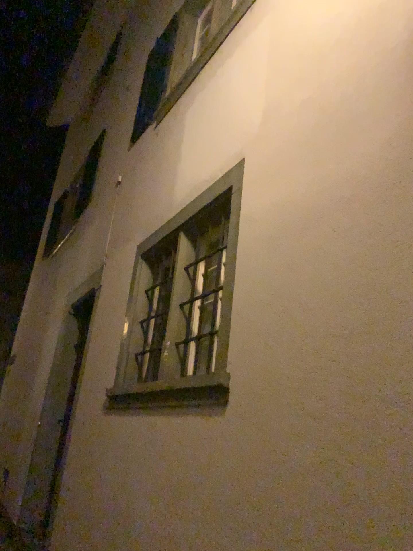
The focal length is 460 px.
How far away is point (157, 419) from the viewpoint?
2.95 m

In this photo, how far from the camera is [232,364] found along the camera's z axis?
238 centimetres

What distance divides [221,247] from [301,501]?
173 centimetres

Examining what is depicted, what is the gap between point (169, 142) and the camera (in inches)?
173

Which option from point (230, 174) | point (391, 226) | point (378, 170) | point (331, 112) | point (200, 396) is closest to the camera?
point (391, 226)

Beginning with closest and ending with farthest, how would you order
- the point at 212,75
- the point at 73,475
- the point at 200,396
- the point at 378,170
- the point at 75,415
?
the point at 378,170, the point at 200,396, the point at 212,75, the point at 73,475, the point at 75,415

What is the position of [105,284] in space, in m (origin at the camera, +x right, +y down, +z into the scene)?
(-1.05, 0.15, 4.82)

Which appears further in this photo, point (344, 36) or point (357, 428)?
point (344, 36)

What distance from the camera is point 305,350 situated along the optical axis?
1879 mm

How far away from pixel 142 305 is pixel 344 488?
9.18 feet

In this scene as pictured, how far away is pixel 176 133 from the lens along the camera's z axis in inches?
169

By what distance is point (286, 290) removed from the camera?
2.12 m

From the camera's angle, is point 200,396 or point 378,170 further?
point 200,396

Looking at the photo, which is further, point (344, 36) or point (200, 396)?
point (200, 396)

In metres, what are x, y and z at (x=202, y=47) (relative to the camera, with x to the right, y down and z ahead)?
(-0.03, -1.97, 4.08)

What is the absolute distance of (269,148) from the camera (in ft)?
8.52

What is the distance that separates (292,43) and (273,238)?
1.22 meters

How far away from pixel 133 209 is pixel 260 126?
248cm

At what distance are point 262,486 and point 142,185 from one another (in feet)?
12.0

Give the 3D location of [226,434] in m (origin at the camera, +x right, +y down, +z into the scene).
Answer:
(0.10, 0.80, 2.23)

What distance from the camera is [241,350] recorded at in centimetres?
233

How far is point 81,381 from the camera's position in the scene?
4867mm

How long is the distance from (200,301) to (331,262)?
53.9 inches
